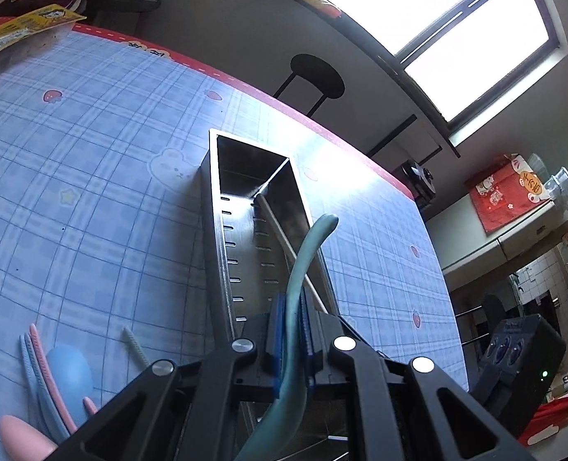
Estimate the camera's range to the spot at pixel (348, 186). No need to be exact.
approximately 0.41 m
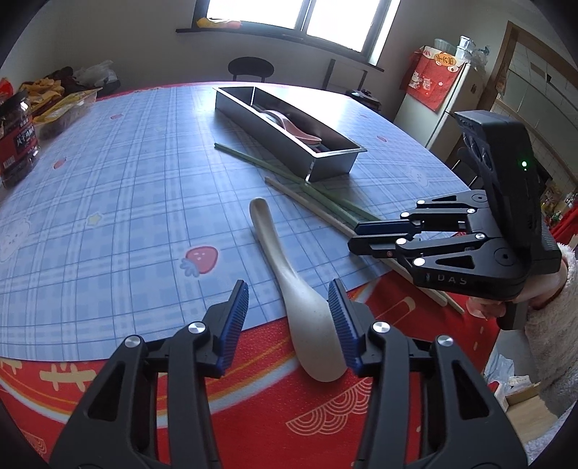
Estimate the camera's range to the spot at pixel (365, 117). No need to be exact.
approximately 0.54 m
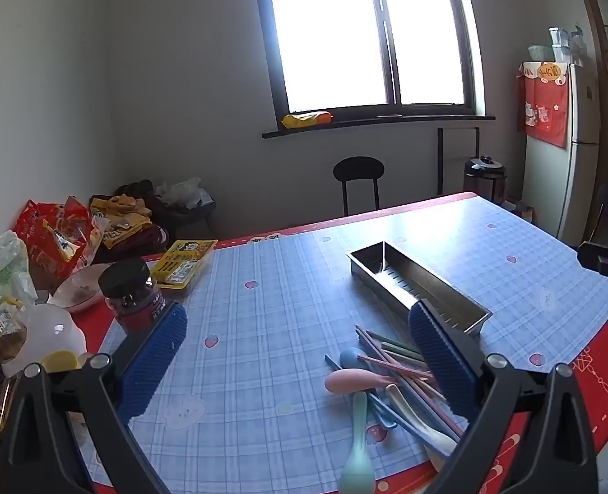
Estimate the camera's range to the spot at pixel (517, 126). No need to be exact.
approximately 1.48 m
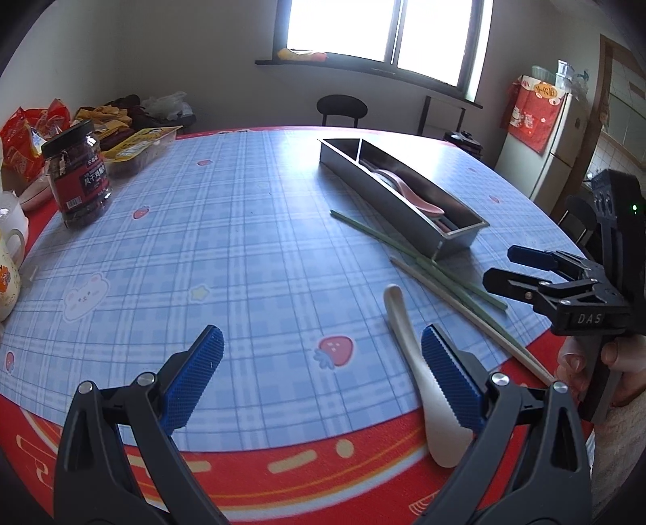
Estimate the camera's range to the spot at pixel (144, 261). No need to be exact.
approximately 0.20 m
